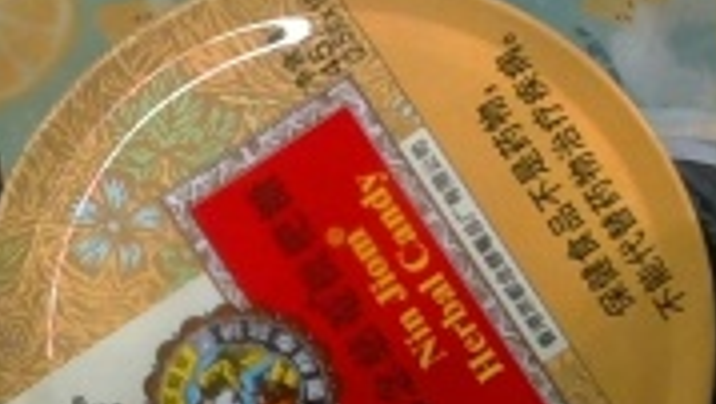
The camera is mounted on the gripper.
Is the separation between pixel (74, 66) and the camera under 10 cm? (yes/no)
No
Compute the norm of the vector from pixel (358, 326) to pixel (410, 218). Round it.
1 cm
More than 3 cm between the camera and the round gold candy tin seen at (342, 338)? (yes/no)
Yes
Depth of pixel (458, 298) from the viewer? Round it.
8 cm
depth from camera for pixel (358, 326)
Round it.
8 cm
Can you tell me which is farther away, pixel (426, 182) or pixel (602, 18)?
Pixel (602, 18)
